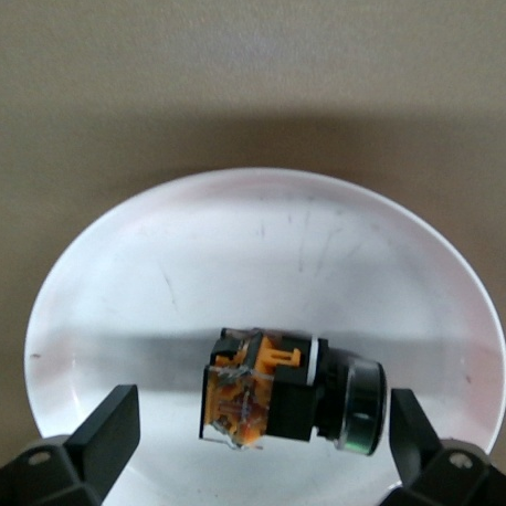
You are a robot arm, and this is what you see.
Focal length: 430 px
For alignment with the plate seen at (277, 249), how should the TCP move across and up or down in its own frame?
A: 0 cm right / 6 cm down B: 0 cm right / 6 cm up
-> B
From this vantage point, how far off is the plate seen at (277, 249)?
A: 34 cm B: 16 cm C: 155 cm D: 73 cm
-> B
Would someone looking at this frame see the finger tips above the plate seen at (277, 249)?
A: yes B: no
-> B
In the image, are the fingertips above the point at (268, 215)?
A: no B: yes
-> A
